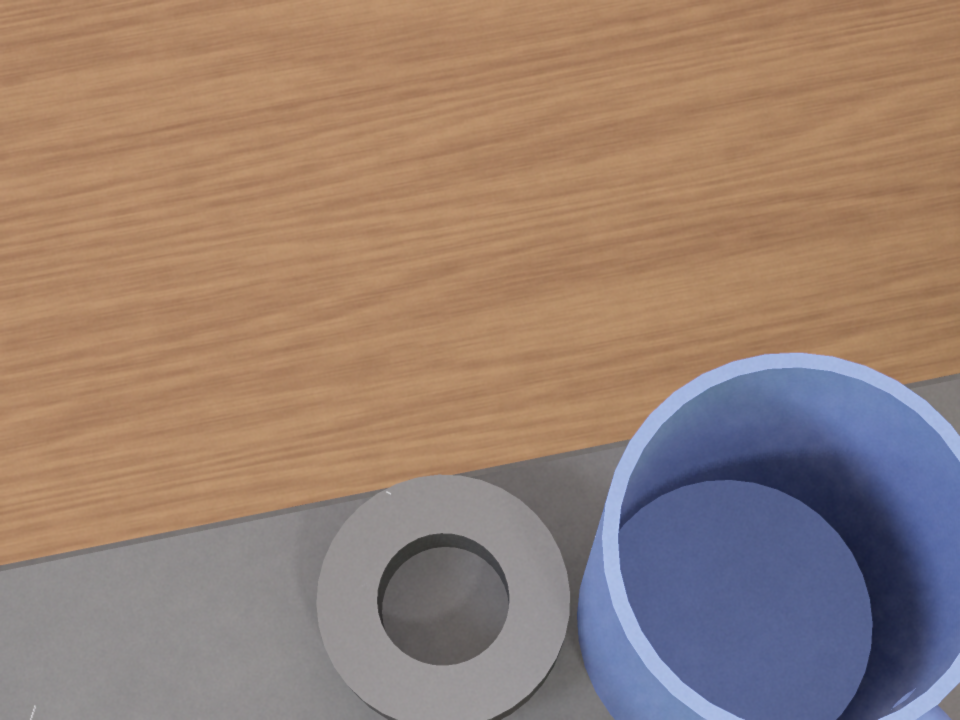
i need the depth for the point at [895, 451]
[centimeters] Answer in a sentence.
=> As far as I can tell, the point at [895, 451] is 35.3 centimetres from the camera.
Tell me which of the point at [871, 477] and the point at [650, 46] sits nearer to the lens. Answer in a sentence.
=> In the depth comparison of the point at [871, 477] and the point at [650, 46], the closer one is the point at [871, 477].
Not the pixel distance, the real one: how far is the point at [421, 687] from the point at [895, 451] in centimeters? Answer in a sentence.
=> From the point at [421, 687] to the point at [895, 451] it is 12.6 centimetres.
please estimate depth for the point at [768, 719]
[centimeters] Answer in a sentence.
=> The distance from the camera to the point at [768, 719] is 41.3 centimetres.
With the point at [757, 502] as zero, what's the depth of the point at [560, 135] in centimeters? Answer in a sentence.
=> The point at [560, 135] is more remote from the camera than the point at [757, 502] by 88.0 centimetres.
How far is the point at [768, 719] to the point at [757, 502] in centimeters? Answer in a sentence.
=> Between the point at [768, 719] and the point at [757, 502], the distance is 5.4 centimetres.
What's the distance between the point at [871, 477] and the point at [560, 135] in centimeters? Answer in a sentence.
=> The point at [560, 135] lies at a distance from the point at [871, 477] of about 95.3 centimetres.
